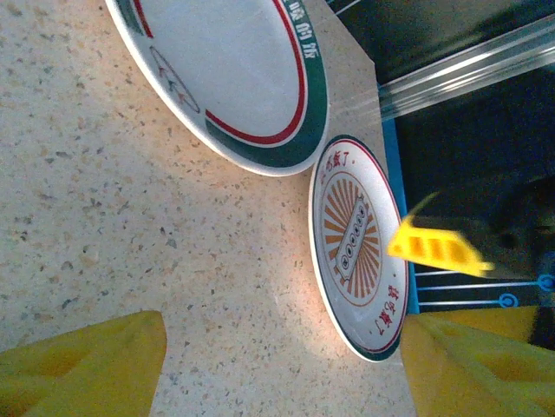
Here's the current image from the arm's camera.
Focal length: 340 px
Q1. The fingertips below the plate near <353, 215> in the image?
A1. yes

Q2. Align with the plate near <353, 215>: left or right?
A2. right

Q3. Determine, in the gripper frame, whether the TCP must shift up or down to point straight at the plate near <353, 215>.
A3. down

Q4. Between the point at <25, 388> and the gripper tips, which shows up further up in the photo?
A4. the gripper tips

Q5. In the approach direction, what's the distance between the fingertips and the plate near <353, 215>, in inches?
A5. 7.4

